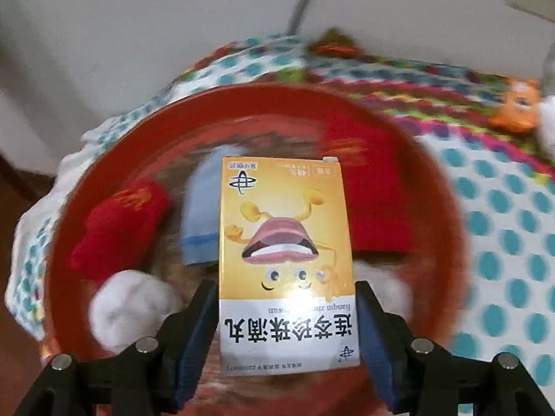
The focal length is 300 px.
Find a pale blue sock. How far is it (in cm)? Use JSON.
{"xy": [200, 222], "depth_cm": 20.6}
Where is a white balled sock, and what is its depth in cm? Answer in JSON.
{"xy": [128, 310], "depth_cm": 15.8}
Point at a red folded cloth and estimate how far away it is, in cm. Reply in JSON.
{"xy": [375, 204], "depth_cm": 19.2}
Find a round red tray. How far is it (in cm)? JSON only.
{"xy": [436, 253], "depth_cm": 19.1}
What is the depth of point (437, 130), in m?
0.27
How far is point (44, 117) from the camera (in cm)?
73.1
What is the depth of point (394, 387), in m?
0.06
